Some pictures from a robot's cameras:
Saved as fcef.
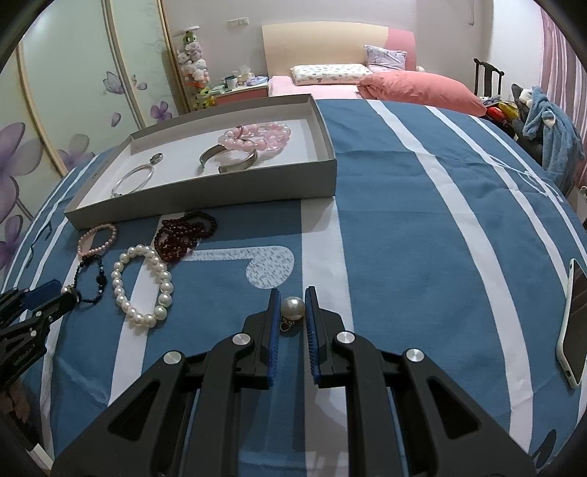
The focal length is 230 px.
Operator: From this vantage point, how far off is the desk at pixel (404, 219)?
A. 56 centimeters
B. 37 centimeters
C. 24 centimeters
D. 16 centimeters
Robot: D
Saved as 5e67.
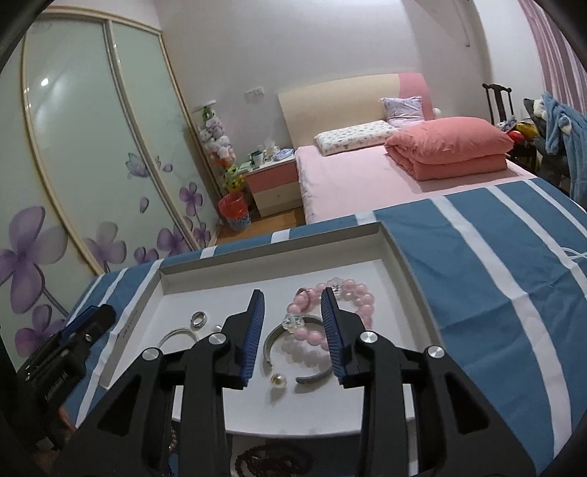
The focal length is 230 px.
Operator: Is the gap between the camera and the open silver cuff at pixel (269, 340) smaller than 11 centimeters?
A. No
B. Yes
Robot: A
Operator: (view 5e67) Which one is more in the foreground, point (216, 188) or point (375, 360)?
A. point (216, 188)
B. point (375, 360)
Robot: B
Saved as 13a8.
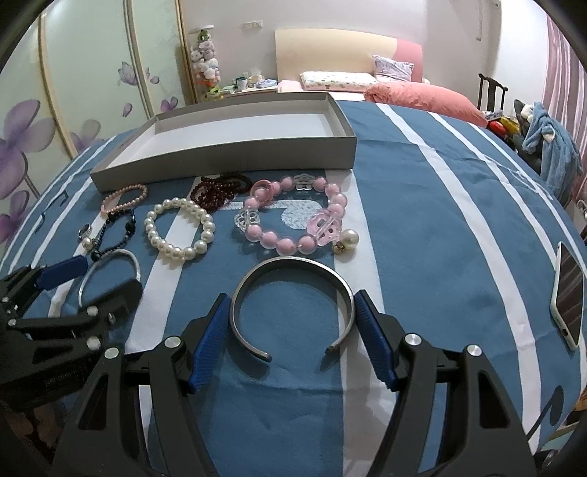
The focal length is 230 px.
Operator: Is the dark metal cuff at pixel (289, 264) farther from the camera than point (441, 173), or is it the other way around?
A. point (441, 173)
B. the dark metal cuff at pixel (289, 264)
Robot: A
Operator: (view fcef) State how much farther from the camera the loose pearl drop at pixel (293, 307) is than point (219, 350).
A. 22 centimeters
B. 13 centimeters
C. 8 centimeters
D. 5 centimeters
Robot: D
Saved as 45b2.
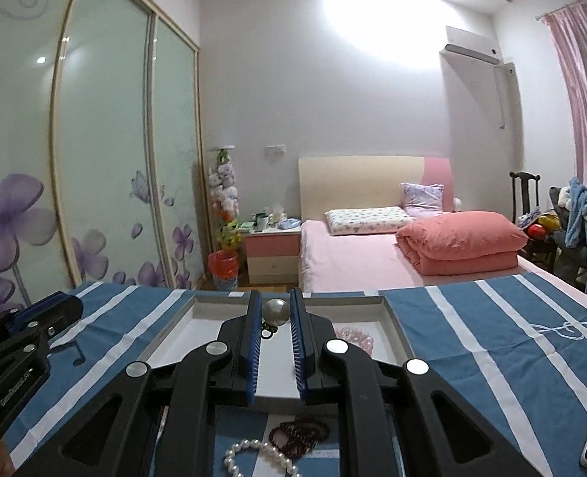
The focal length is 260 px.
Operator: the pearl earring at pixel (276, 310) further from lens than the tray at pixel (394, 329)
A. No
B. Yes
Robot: A
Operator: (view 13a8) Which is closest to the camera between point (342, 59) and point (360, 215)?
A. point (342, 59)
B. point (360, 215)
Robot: B
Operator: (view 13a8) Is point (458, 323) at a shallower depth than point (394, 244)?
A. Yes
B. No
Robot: A
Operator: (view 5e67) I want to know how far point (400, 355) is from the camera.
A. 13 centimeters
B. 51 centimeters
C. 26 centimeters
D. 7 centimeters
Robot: D
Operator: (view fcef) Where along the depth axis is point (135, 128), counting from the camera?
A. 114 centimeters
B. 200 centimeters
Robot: A
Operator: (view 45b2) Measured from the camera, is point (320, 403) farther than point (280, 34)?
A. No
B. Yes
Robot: A
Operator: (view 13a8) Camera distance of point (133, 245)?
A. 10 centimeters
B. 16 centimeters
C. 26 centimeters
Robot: B
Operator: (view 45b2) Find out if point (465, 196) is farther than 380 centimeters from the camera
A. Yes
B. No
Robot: B
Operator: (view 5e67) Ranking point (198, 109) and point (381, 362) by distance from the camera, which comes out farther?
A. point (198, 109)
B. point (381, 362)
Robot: A
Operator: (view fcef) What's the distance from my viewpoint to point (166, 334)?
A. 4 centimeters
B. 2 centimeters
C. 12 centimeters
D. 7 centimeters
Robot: C
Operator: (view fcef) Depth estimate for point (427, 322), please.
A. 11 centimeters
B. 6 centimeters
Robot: A
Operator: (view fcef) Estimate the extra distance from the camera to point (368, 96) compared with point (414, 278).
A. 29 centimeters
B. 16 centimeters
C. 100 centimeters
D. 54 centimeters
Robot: C
